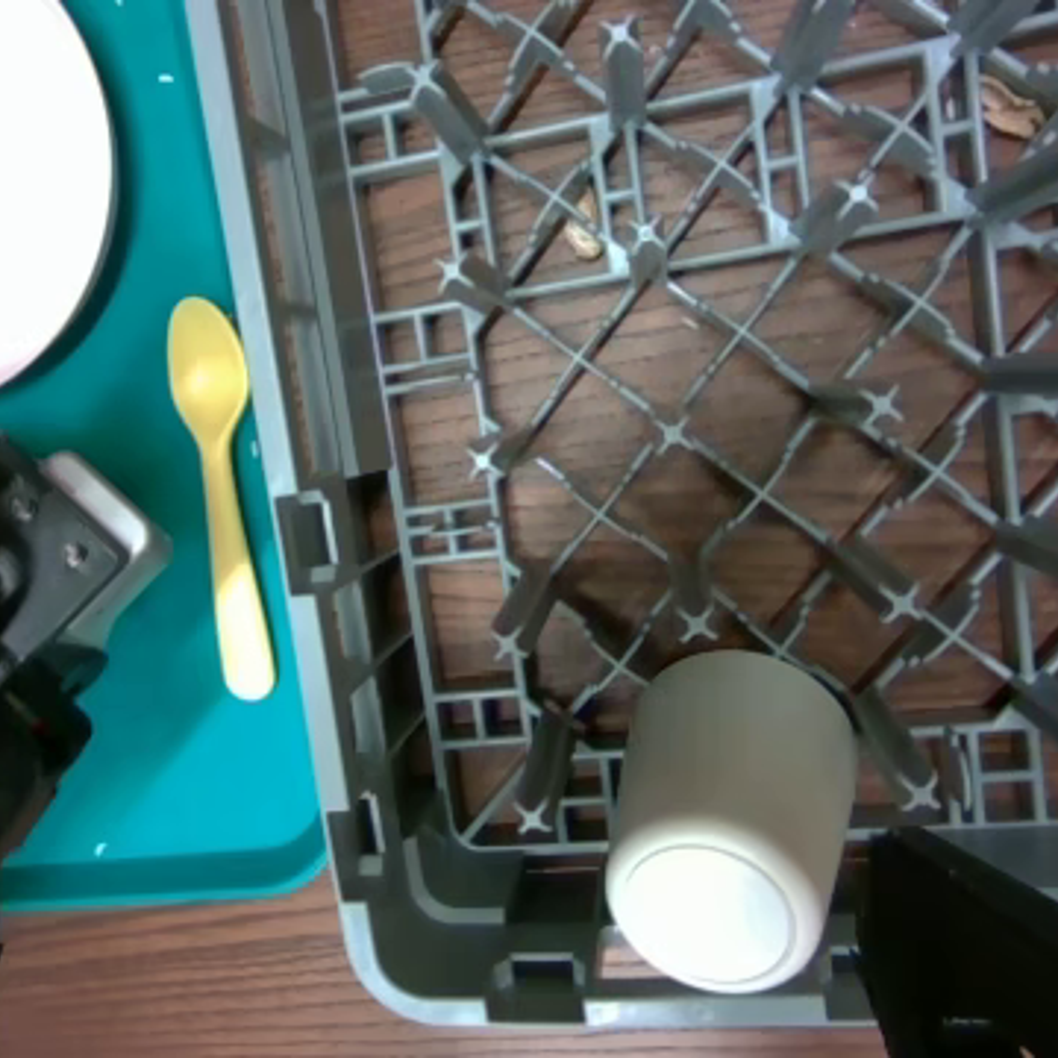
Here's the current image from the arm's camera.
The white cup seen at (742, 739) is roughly 6.0 cm across.
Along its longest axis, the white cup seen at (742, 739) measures 10.4 cm.
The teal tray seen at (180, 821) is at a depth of 41.3 cm.
